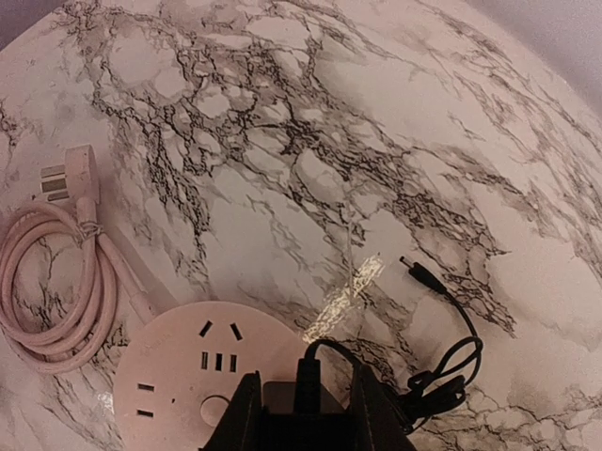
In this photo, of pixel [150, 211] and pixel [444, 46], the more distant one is pixel [444, 46].
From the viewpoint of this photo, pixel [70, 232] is 6.8in away.
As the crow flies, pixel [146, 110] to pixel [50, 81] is 4.8in.
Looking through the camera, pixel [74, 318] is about 6.0in away.
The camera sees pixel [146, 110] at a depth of 8.1in.
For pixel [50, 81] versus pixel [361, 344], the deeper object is pixel [50, 81].
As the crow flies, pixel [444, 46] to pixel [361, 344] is 10.8in.
